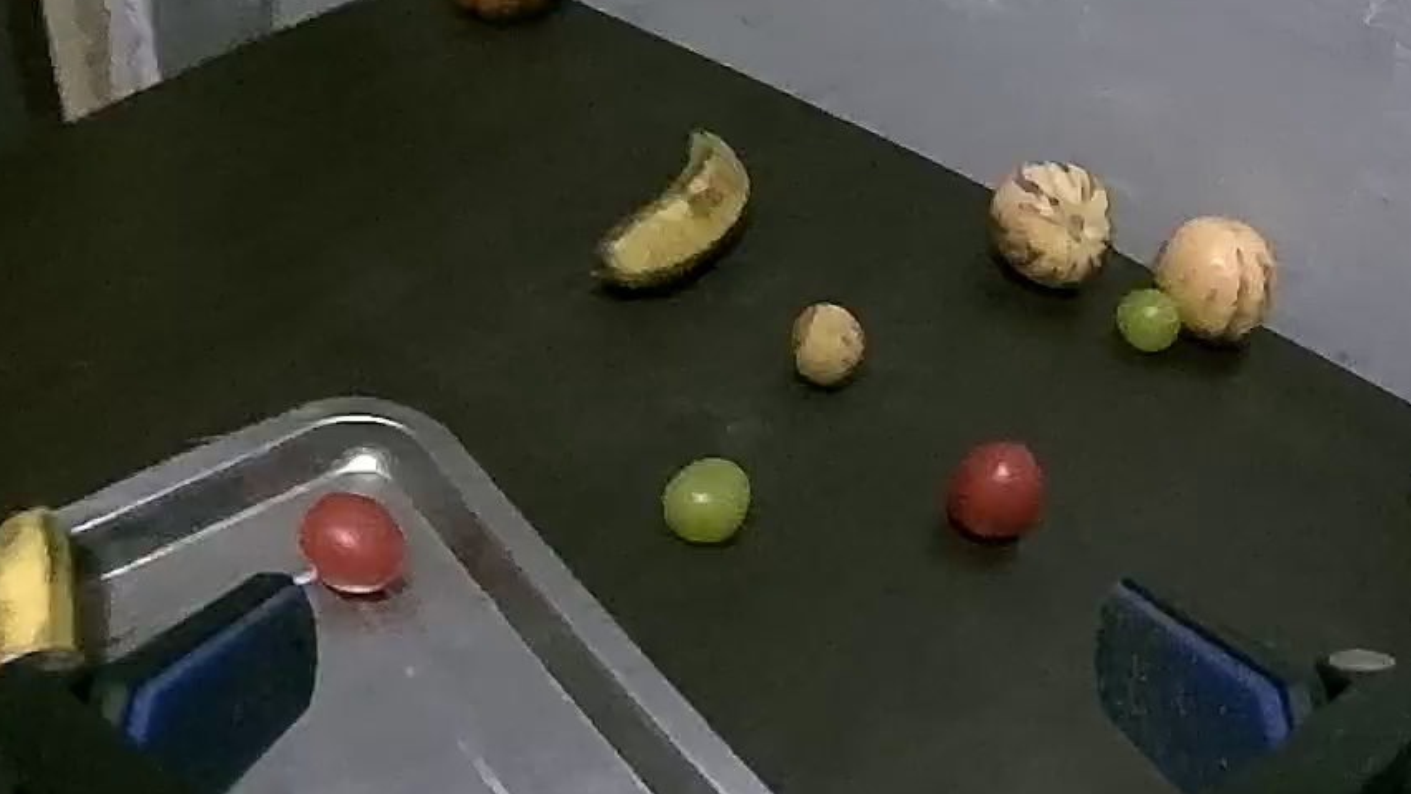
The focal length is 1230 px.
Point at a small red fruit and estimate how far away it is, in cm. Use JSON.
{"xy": [351, 542], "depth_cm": 34.1}
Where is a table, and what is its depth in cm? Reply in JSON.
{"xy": [199, 203], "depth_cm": 49.8}
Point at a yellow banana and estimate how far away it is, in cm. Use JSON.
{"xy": [25, 600], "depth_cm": 29.2}
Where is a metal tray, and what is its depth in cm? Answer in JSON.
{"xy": [431, 451], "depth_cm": 38.4}
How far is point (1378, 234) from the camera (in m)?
0.46
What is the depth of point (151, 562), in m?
0.35
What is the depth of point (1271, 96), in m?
0.47
